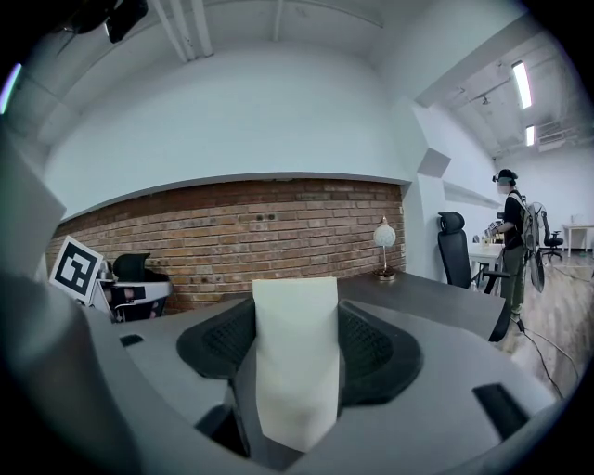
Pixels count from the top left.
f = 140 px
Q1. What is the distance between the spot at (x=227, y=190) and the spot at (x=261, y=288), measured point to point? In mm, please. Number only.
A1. 851

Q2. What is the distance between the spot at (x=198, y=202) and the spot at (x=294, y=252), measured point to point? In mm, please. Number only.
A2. 673

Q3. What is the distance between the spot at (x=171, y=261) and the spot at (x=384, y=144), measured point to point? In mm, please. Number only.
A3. 1676

